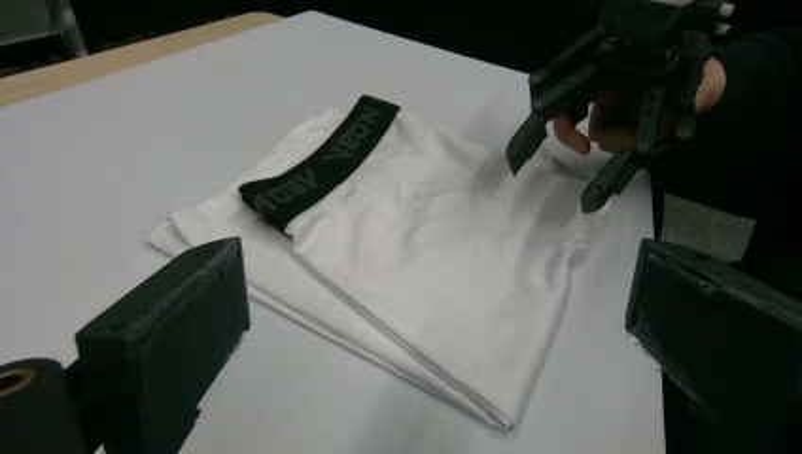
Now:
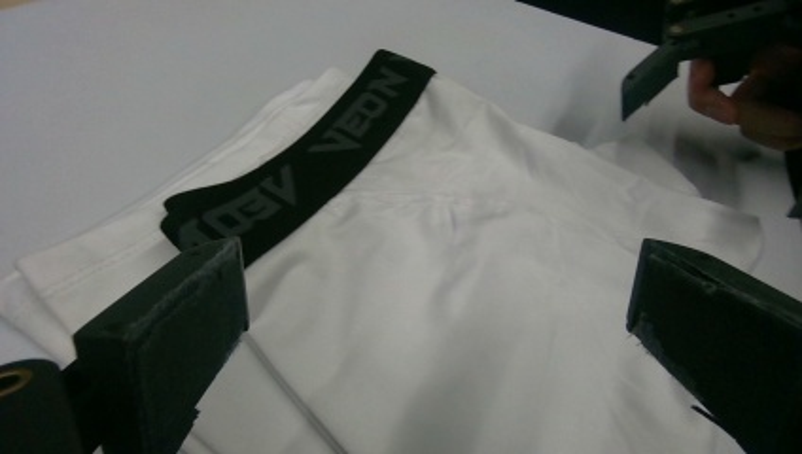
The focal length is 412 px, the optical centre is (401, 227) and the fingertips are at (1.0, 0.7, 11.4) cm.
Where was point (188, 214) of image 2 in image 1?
[256, 191]
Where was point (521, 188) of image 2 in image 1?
[458, 176]
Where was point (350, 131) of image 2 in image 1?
[347, 146]
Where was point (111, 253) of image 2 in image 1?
[212, 215]
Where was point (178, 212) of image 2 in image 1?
[250, 191]
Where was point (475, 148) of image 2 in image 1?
[429, 154]
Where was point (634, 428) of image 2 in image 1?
[521, 297]
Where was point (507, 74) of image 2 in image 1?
[453, 108]
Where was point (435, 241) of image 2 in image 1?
[404, 207]
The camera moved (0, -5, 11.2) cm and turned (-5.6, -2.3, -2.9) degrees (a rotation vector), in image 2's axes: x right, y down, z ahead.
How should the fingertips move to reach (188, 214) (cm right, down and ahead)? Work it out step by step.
In image 1: (256, 191)
Lens distortion: small
Corrected for the turn = (256, 191) rotated by (5.6, 2.3, 2.9) degrees = (275, 144)
Parallax in x = 275 - 188 = 87 px
Pixels from centre = 275 - 401 = -126 px
Depth = (focal length * move right - pixels from centre * move ahead) / parallax = (412 * 0 - (-126) * 11.2) / 87 = (0 - (-1411.2)) / 87 = 1411.2 / 87 = 16.2 cm
Right of the camera = (x - centre x) * depth / focal length = (188 - 401) * 16.2 / 412 = -8.4 cm
Down from the camera = (y - centre y) * depth / focal length = (214 - 227) * 16.2 / 412 = -0.5 cm
From the fingertips = (right, down, depth) - fingertips = (-8.4, -0.5, 16.2) - (1.0, 0.7, 11.4) = (-9.4, -1.2, 4.8) cm
Would the fingertips close on that exact spot? no
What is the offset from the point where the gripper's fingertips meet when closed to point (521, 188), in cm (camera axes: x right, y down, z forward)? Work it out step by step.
In image 1: (458, 176)
Lens distortion: small
Corrected for the turn = (458, 176) rotated by (5.6, 2.3, 2.9) degrees = (480, 137)
Parallax in y = 137 - 188 = -51 px
Pixels from centre = 137 - 227 = -90 px
Depth = (focal length * move down - pixels from centre * move ahead) / parallax = (412 * (-5) - (-90) * 11.2) / (-51) = (-2060 - (-1008)) / (-51) = -1052 / (-51) = 20.6 cm
Right of the camera = (x - centre x) * depth / focal length = (521 - 401) * 20.6 / 412 = 6.0 cm
Down from the camera = (y - centre y) * depth / focal length = (188 - 227) * 20.6 / 412 = -2.0 cm
From the fingertips = (right, down, depth) - fingertips = (6.0, -2.0, 20.6) - (1.0, 0.7, 11.4) = (5.0, -2.7, 9.2) cm
Would the fingertips close on that exact spot? no
